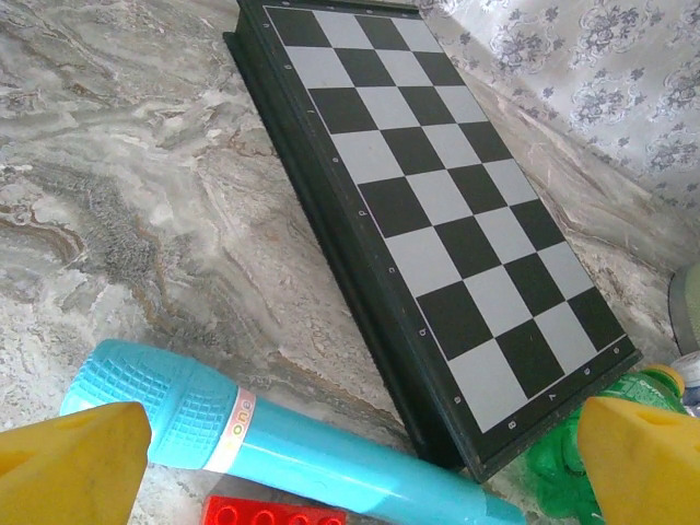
Which half of the photo would you search to find the matt printed label at (230, 443), left or right?
Options: left | right
left
In a photo editor, should I drag the green bottle at (558, 476) right or left to bring it horizontally closer to the matt printed label at (230, 443)?
Options: right | left
left
If the camera were level and pointing due north, would the black-and-white checkered board at (518, 319) be toward the east or west?
Options: west | east
east
